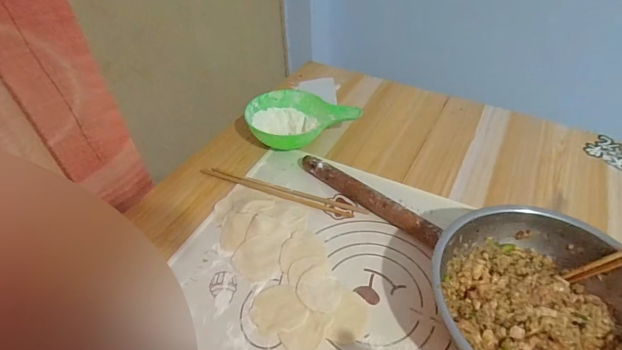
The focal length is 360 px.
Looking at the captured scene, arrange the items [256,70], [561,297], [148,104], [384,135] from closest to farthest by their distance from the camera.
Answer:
[561,297] < [384,135] < [148,104] < [256,70]

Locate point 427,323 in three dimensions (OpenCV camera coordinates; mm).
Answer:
(137, 175, 428)

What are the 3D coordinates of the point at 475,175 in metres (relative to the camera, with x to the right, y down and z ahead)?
(0.276, 0.001, 0.608)

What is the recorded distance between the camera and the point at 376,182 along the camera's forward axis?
57.6 cm

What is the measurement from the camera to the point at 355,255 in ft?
1.626

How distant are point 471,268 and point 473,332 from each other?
0.270 ft

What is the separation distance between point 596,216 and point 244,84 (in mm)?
903

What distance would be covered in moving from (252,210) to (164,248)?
131 mm

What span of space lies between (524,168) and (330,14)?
806 millimetres

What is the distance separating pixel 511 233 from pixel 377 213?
0.572ft

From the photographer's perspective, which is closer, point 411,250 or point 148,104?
point 411,250

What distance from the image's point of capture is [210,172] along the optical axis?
2.022ft

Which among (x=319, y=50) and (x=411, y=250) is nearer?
(x=411, y=250)

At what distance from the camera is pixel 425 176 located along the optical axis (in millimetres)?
606

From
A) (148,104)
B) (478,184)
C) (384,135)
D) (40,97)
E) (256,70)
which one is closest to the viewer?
(40,97)

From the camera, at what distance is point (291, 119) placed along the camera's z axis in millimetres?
702

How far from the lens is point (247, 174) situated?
1.989ft

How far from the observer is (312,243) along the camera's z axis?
0.507 metres

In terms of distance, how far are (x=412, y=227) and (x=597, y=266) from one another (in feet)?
0.676

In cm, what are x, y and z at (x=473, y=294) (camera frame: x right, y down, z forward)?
(19.5, 14.3, 43.5)

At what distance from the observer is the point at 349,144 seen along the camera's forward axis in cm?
66.2

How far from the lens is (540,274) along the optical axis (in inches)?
16.90
